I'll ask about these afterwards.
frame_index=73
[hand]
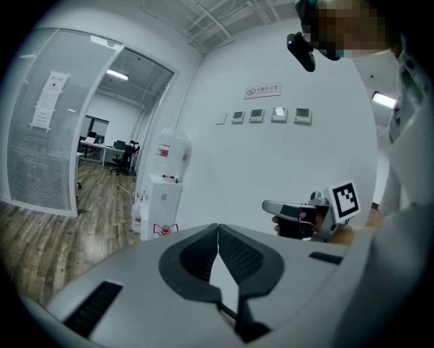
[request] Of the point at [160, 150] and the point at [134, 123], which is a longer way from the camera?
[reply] point at [134, 123]
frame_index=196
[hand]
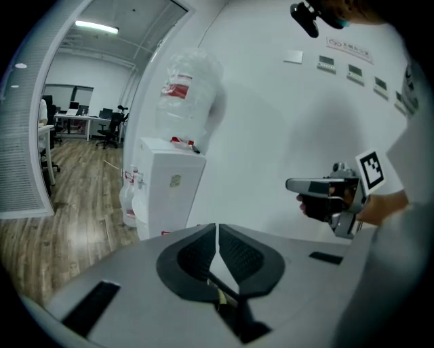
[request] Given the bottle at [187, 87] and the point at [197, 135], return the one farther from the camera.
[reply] point at [197, 135]
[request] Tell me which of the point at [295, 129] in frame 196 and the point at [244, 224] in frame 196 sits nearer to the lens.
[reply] point at [295, 129] in frame 196
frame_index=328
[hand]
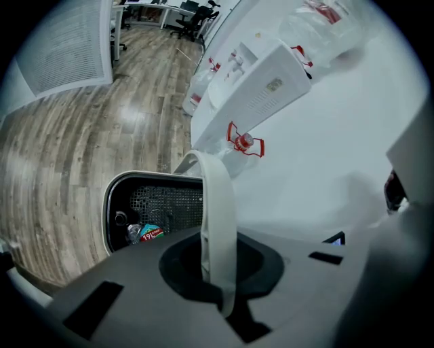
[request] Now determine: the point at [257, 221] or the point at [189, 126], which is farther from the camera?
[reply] point at [189, 126]
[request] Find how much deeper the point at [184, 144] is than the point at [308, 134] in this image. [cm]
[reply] 47.8
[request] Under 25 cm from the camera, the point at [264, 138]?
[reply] No.
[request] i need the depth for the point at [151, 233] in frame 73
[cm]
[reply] 80.7
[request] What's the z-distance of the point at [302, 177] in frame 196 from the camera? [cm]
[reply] 30.3
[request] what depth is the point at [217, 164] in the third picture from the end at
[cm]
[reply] 72.0
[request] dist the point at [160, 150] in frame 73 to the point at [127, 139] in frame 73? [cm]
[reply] 431.7
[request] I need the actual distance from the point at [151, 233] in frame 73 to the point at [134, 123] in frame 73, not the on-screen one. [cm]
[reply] 476.3
